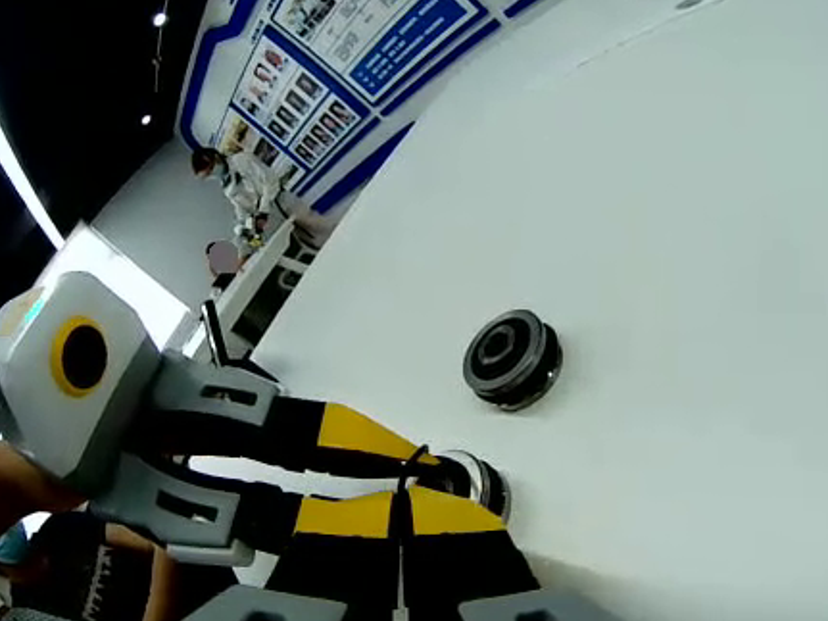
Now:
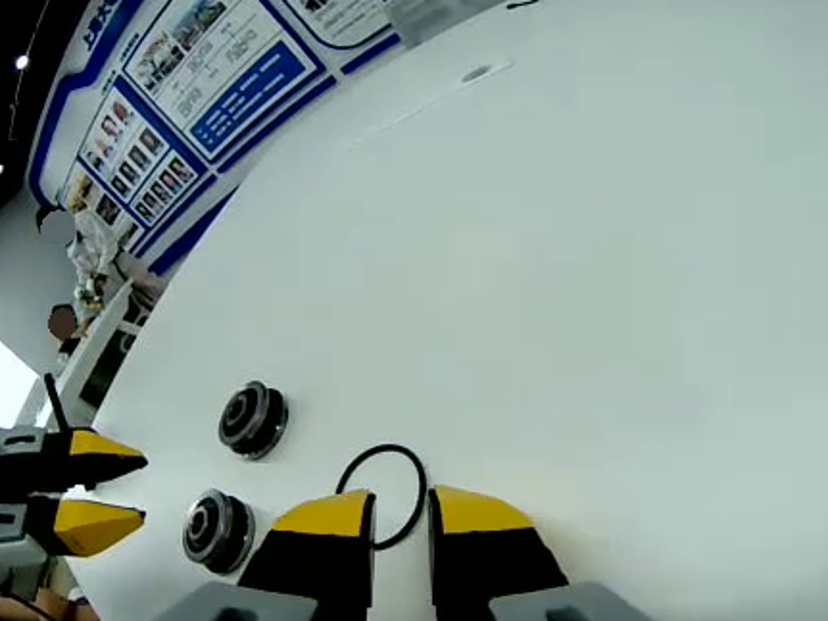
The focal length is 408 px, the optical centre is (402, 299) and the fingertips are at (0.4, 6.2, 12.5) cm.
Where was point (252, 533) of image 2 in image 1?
[509, 512]
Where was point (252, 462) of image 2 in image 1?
[508, 415]
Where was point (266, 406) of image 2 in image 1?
[542, 345]
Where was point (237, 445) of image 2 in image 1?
[494, 391]
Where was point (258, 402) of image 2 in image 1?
[531, 339]
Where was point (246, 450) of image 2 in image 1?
[505, 400]
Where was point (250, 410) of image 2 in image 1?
[520, 348]
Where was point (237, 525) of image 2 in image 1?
[495, 498]
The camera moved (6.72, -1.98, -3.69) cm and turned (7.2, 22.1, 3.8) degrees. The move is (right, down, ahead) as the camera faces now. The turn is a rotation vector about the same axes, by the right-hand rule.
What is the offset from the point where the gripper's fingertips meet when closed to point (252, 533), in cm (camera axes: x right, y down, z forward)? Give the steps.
In image 1: (509, 512)
Lens distortion: too large to triangulate
Depth by eye ≈ 16.5 cm
Right of the camera ≈ -7.3 cm
Down from the camera ≈ 11.4 cm
From the fingertips = (right, down, depth) − fingertips = (-7.3, 11.4, 16.5) − (0.4, 6.2, 12.5) = (-7.7, 5.2, 4.0) cm
Between the fingers? no
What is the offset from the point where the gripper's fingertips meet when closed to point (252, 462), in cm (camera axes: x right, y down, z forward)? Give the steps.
In image 1: (508, 415)
Lens distortion: too large to triangulate
Depth by eye ≈ 20.4 cm
Right of the camera ≈ -8.3 cm
Down from the camera ≈ 9.1 cm
From the fingertips = (right, down, depth) − fingertips = (-8.3, 9.1, 20.4) − (0.4, 6.2, 12.5) = (-8.7, 2.9, 7.9) cm
Between the fingers? no
